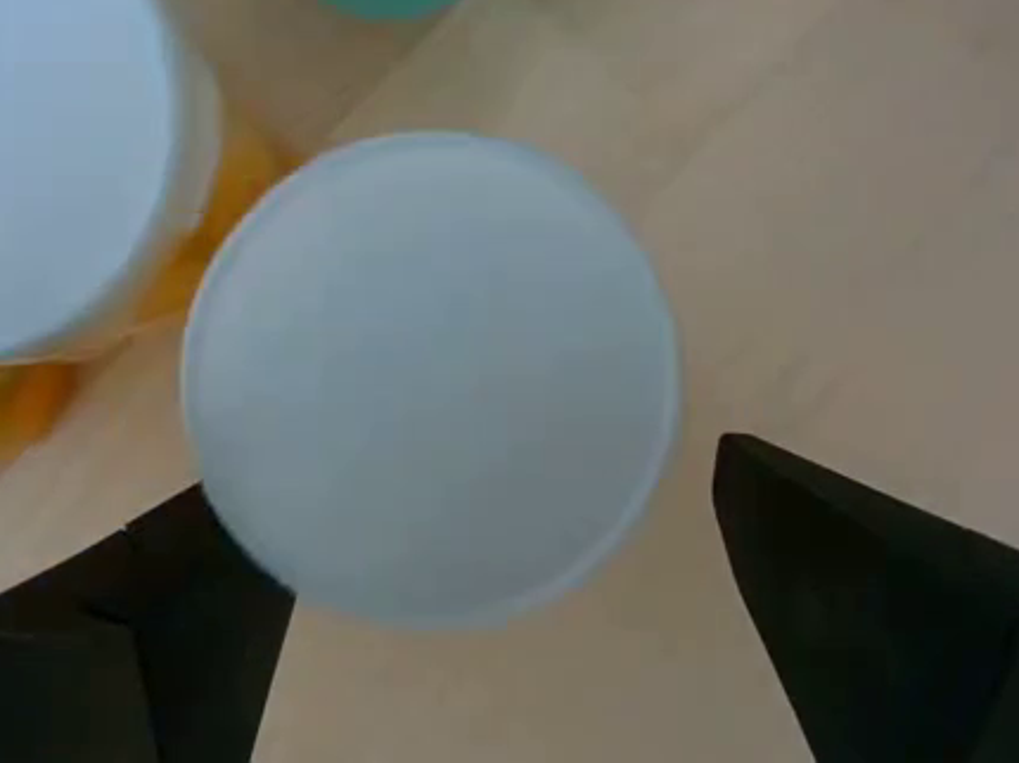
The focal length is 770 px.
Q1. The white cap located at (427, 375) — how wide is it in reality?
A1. roughly 46 mm

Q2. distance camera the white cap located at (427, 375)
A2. roughly 69 mm

